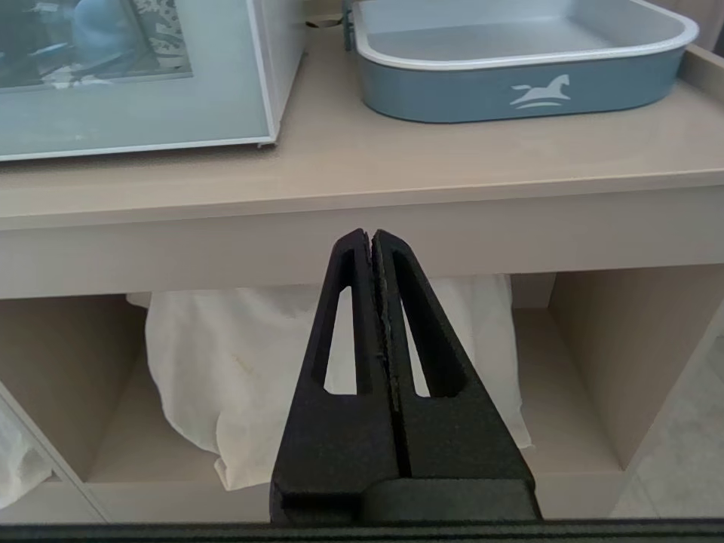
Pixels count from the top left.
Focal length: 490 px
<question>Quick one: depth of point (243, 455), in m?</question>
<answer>Somewhere near 0.718 meters.</answer>
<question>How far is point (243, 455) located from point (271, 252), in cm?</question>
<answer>The distance is about 41.1 centimeters.</answer>
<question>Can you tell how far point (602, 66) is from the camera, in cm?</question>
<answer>That's 47.0 centimeters.</answer>
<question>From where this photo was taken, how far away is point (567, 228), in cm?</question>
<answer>Point (567, 228) sits about 44.0 centimeters away.</answer>
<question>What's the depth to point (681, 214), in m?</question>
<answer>Its depth is about 0.438 meters.</answer>
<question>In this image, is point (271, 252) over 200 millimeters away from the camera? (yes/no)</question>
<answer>yes</answer>
